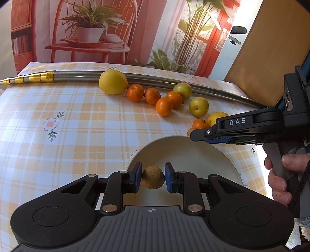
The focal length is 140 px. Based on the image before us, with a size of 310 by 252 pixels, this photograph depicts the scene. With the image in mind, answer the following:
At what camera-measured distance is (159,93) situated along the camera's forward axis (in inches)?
11.96

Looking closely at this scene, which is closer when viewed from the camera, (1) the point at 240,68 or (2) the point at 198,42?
(1) the point at 240,68

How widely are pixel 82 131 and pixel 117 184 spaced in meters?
0.173

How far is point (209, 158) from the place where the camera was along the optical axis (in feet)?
0.782

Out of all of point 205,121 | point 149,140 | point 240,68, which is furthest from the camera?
point 240,68

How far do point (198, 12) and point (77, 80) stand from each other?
2.124ft

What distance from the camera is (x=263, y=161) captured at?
0.293 metres

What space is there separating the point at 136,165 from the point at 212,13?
80.0cm

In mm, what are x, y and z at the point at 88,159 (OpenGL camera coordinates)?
(-95, -41, -198)

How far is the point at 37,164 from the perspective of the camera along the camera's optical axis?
0.532ft

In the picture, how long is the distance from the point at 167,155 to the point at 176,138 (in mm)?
31

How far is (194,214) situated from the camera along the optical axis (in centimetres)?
5.6

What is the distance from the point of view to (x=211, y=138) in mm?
193

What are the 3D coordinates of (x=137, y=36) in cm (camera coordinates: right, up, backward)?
(-7.2, 46.7, -60.6)

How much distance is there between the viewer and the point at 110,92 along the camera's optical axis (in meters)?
0.287

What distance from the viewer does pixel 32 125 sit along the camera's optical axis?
7.83 inches

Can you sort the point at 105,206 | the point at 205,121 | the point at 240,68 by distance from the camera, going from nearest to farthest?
the point at 105,206 → the point at 205,121 → the point at 240,68

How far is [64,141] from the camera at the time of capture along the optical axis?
0.666 feet

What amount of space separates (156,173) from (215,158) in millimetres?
145

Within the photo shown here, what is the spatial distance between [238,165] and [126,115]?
25.3 centimetres

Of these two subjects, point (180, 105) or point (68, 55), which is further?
point (68, 55)

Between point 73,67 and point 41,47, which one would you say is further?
point 41,47

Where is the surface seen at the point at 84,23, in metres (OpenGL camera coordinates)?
(-0.319, 0.509, -0.491)
